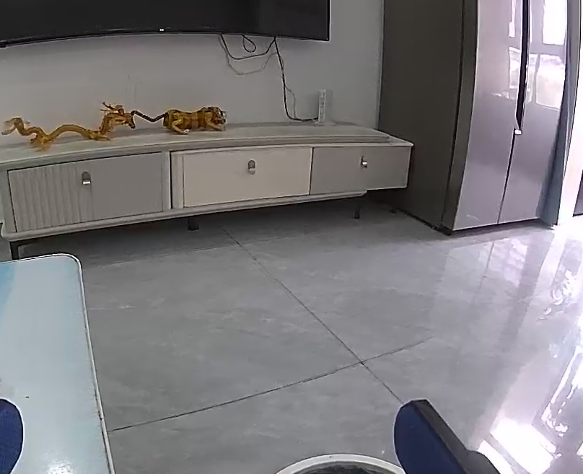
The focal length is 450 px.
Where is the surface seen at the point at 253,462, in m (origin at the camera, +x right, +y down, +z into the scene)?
(-0.061, 0.436, 0.784)

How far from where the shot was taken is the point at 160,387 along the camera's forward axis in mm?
948

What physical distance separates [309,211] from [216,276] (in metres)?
0.795

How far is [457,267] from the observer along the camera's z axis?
1718 mm

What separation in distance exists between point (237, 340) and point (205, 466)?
0.421m

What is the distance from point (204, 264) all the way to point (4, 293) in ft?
3.648

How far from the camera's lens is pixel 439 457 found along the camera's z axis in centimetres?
8.5

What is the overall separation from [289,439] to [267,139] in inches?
47.17

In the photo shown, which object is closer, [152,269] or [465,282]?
[152,269]

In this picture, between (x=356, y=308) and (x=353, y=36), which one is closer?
(x=356, y=308)

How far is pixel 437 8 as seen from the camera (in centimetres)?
179.0

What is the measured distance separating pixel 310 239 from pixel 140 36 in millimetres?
1077

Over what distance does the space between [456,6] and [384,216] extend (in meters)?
1.077

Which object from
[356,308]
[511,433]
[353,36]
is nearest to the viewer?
[511,433]

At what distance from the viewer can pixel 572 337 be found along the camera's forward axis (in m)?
1.315

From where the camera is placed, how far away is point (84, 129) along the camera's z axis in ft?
4.939

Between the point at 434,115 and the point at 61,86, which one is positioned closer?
the point at 61,86

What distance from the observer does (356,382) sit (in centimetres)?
104.0

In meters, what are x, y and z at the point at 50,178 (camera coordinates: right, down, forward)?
(-0.808, -0.215, 1.340)

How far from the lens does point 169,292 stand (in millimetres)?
1337

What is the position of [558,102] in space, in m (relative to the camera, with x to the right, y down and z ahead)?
(1.551, -0.783, 2.123)

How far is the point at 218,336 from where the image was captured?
1159 mm

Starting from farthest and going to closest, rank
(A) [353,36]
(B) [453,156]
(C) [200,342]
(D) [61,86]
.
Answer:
(A) [353,36] → (B) [453,156] → (D) [61,86] → (C) [200,342]
